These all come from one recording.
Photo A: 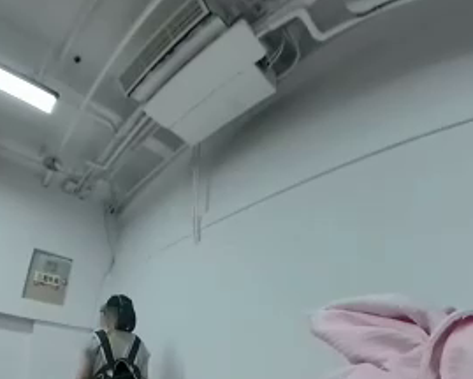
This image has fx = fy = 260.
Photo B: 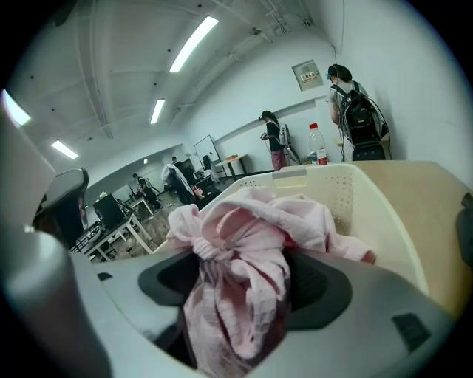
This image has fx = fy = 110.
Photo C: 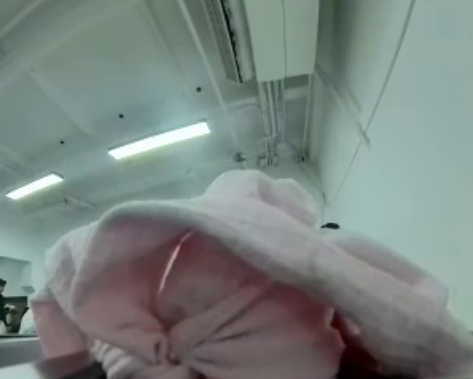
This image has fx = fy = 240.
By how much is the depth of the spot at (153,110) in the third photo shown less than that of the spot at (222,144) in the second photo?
0.75 metres.
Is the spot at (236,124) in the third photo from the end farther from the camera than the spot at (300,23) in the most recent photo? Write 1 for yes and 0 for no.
1
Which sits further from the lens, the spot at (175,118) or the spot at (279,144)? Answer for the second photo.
The spot at (175,118).
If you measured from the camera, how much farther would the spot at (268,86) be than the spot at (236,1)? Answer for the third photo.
Roughly 1.06 metres.
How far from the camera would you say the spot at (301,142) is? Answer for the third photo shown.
Roughly 3.65 metres.
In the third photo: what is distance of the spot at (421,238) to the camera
Roughly 1.24 metres.
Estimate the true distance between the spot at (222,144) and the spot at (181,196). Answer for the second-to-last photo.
Roughly 2.52 metres.
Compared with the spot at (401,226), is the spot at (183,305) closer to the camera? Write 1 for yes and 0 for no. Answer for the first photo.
0
